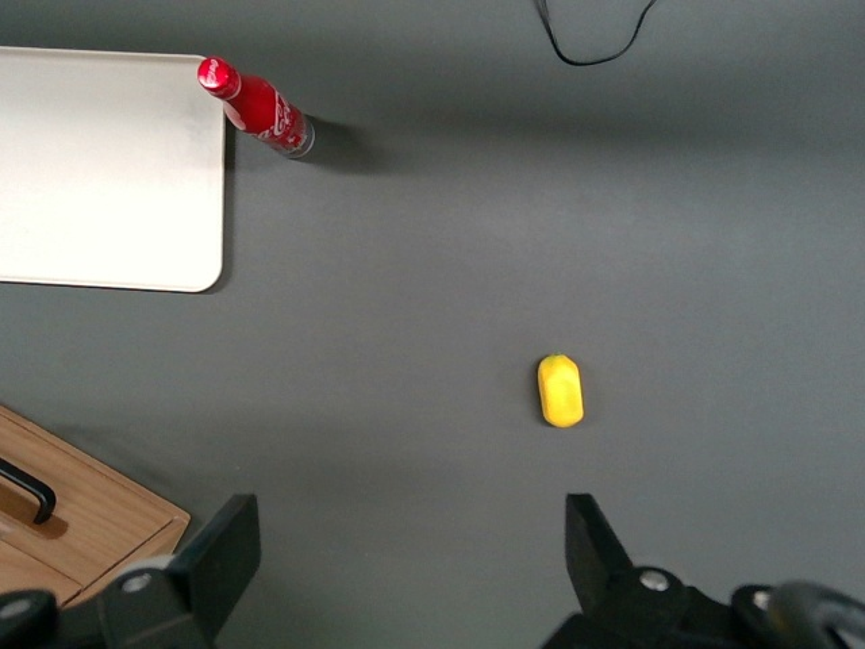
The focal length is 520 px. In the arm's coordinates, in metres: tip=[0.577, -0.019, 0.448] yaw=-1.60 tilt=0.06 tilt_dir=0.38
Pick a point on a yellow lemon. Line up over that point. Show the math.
Yellow lemon: at (558, 391)
Going straight down, the gripper lands at: (442, 342)
Error right in the image ~ 0.125 m
Error up in the image ~ -0.050 m
Image right, in the arm's axes = (cos(yaw), sin(yaw)) = (cos(-1.60), sin(-1.60)) = (-0.029, -1.000)
Image up, in the arm's axes = (-sin(yaw), cos(yaw)) = (1.000, -0.029)
Move = error right * image right + error up * image up = 0.125 * (-0.029, -1.000) + (-0.050) * (1.000, -0.029) = (-0.054, -0.124) m
Goal = tip + move = (0.577, -0.019) + (-0.054, -0.124) = (0.523, -0.143) m
Length of the move = sqrt((-0.054)**2 + (-0.124)**2) = 0.135 m
Lined up to begin with (within 0.02 m)? 0.135 >= 0.02, so no
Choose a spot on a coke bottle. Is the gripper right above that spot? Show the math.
Coke bottle: at (257, 110)
Going straight down, the gripper lands at: (442, 342)
Error right in the image ~ -0.159 m
Error up in the image ~ 0.226 m
Image right, in the arm's axes = (cos(yaw), sin(yaw)) = (cos(-1.60), sin(-1.60)) = (-0.029, -1.000)
Image up, in the arm's axes = (-sin(yaw), cos(yaw)) = (1.000, -0.029)
Move = error right * image right + error up * image up = -0.159 * (-0.029, -1.000) + 0.226 * (1.000, -0.029) = (0.231, 0.152) m
Goal = tip + move = (0.577, -0.019) + (0.231, 0.152) = (0.808, 0.133) m
Length of the move = sqrt(0.231**2 + 0.152**2) = 0.277 m
Lined up (within 0.02 m)? 0.277 >= 0.02, so no
